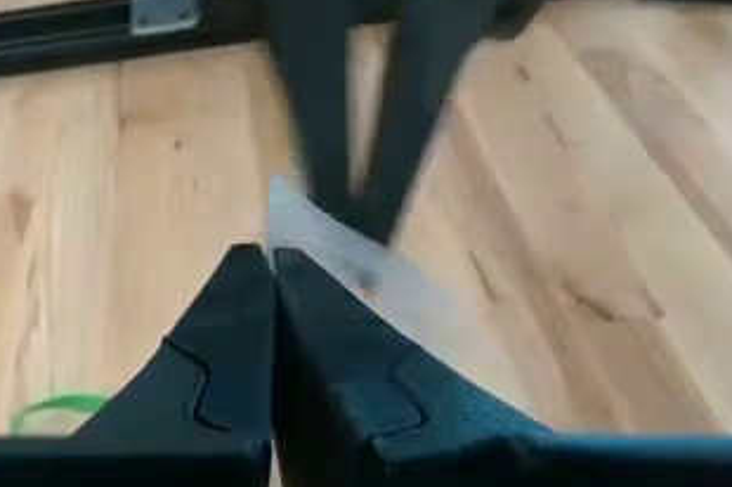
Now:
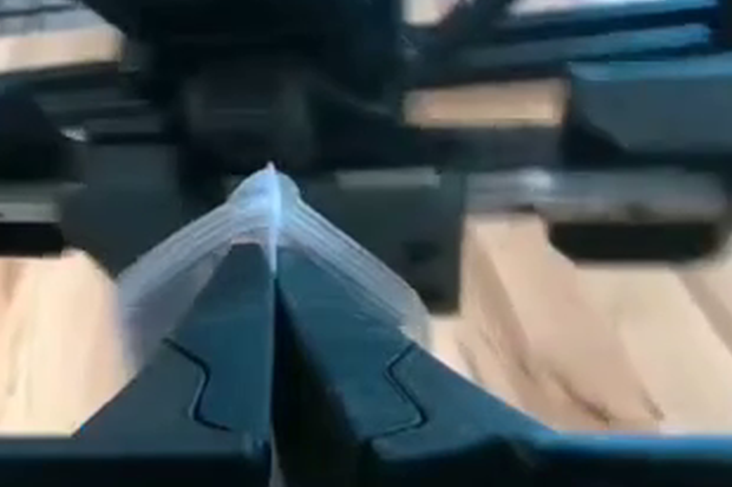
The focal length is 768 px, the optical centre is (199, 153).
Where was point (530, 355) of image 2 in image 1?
[537, 262]
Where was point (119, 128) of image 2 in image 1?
moved
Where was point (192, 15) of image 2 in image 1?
moved
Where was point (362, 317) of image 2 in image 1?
on the gripper
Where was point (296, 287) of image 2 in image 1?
on the gripper
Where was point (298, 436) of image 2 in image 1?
on the gripper
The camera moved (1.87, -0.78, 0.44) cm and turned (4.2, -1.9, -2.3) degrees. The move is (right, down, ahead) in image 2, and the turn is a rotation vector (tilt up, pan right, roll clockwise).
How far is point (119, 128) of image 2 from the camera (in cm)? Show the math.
Same point in image 1: it moved, so can't triangulate
Depth ≈ 16.1 cm
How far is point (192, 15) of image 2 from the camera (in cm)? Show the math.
Same point in image 1: it moved, so can't triangulate
Depth ≈ 13.8 cm
